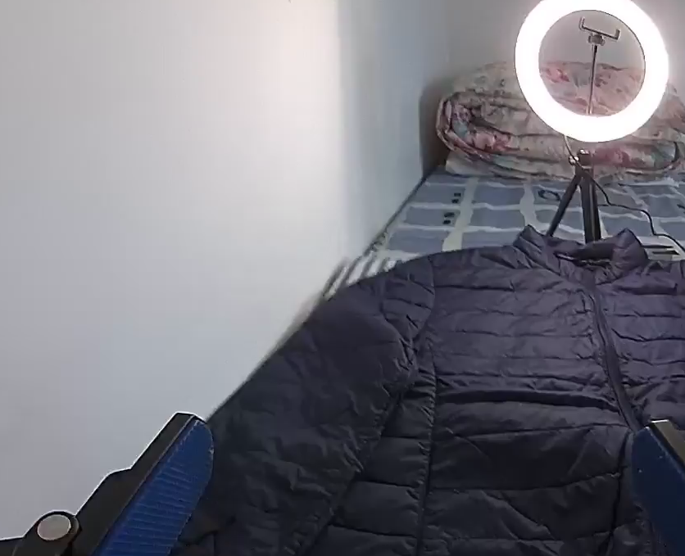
Compute the depth of the spot at column 134, row 326 in camera coordinates. Write numbers in words.
=> Forty-two centimetres
dist the spot at column 70, row 68 to the dark navy quilted puffer jacket at pixel column 522, row 417? Write numbers in words.
=> Fifty centimetres
What's the camera depth reading for the spot at column 394, row 452? Write numbers in words.
=> Forty-six centimetres
